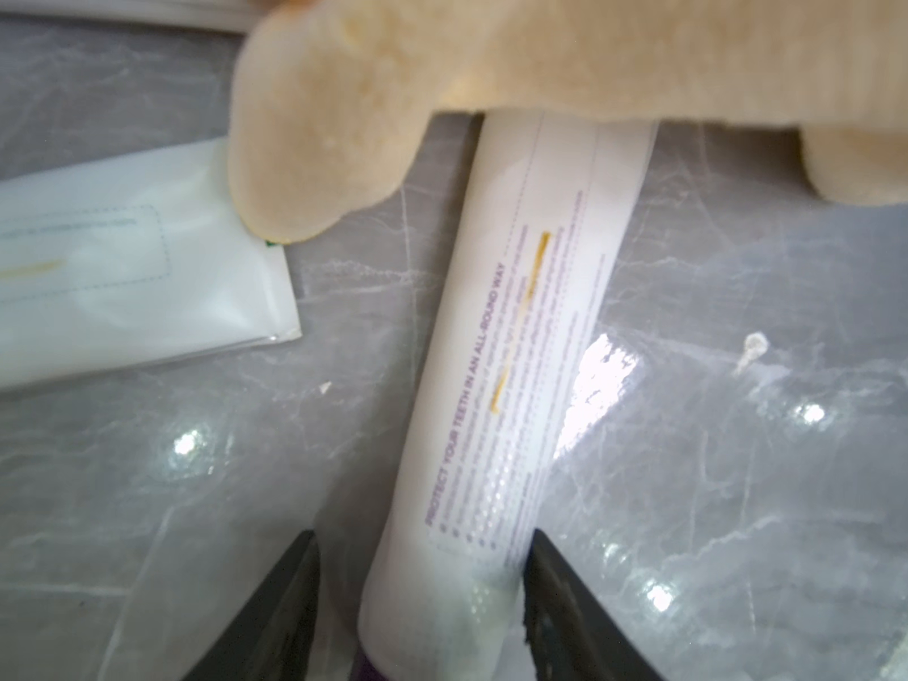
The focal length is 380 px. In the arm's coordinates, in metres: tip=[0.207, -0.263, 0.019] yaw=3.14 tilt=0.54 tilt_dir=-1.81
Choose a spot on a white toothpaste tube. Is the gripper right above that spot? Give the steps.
White toothpaste tube: pixel (510, 353)
Spot straight below the gripper: (424, 550)
Offset right in the image ≈ 0.018 m
Offset up in the image ≈ 0.046 m
Image right, in the arm's axes = (cos(yaw), sin(yaw)) = (cos(3.14), sin(3.14)) = (-1.000, 0.002)
Image up, in the arm's axes = (-sin(yaw), cos(yaw)) = (-0.002, -1.000)
Move = offset right · image right + offset up · image up = 0.018 · (-1.000, 0.002) + 0.046 · (-0.002, -1.000) = (-0.018, -0.046) m
Goal = tip + move = (0.207, -0.263) + (-0.018, -0.046) = (0.189, -0.309) m
Distance to move = √((-0.018)² + (-0.046)²) = 0.049 m
Lined up (within 0.02 m)? 0.049 ≥ 0.02, so no
